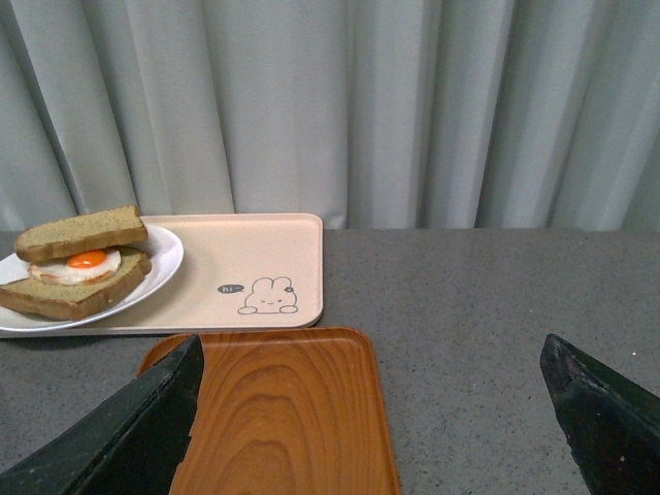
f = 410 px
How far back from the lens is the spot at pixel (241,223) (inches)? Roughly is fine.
26 in or so.
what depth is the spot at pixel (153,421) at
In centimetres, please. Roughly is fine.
I'd estimate 8 cm.
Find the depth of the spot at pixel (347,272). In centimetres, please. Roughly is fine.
The camera is 54 cm from the spot at pixel (347,272).
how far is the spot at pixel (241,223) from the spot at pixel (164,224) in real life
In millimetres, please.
That's roughly 122 mm.
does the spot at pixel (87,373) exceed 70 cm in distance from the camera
nope
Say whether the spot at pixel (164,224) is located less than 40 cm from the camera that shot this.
nope
